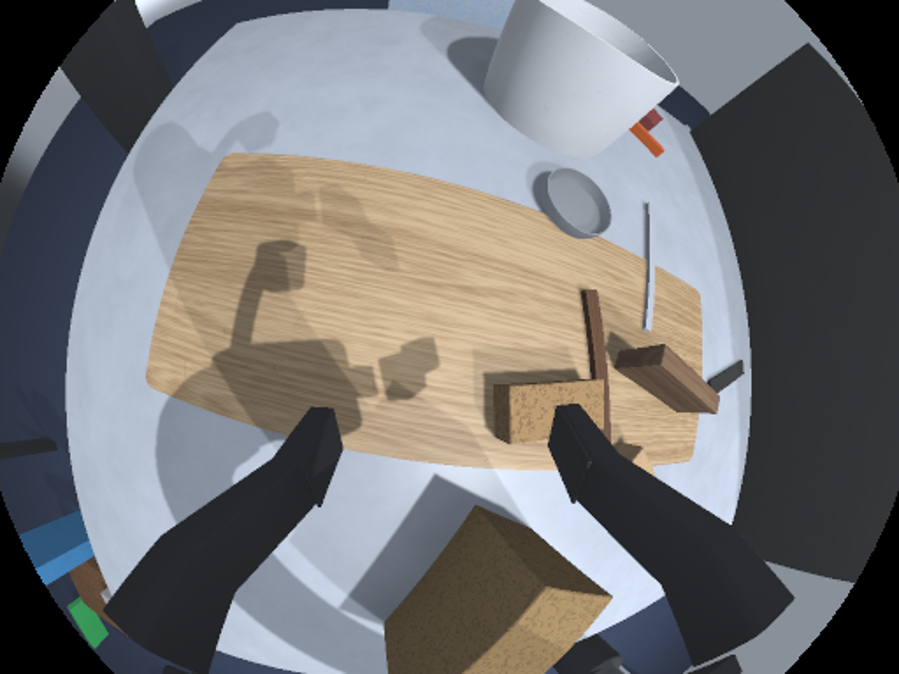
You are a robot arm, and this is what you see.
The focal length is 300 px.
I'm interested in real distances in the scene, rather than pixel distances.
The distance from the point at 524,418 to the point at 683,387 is 15.5 cm.
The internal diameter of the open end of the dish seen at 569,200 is 7.4 cm.
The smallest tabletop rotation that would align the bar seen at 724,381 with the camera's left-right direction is 10°.
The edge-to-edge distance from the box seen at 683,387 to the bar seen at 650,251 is 3.8 cm.
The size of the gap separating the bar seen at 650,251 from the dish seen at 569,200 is 7.4 cm.
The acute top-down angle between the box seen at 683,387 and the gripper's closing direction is 27°.
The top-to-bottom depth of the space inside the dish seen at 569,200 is 1.5 cm.
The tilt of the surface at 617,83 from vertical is 1°.
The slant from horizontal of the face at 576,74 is 89°.
